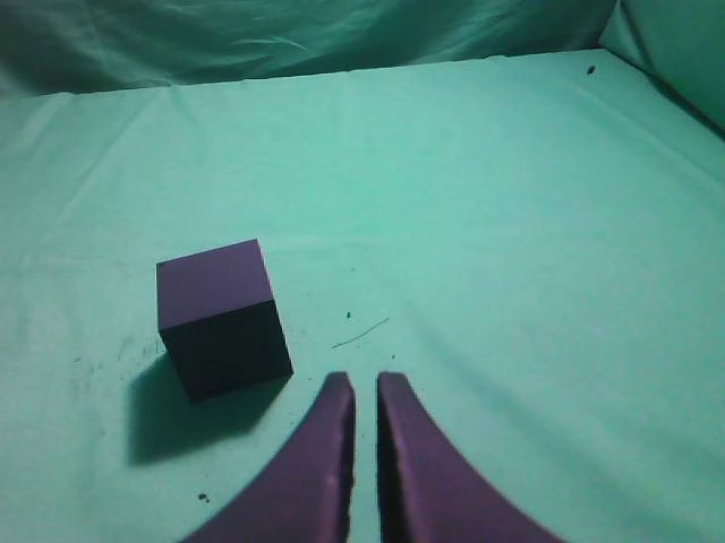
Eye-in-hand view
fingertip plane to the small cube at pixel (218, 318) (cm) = 12.2
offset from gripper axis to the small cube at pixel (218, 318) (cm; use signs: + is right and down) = (-6.3, 6.1)
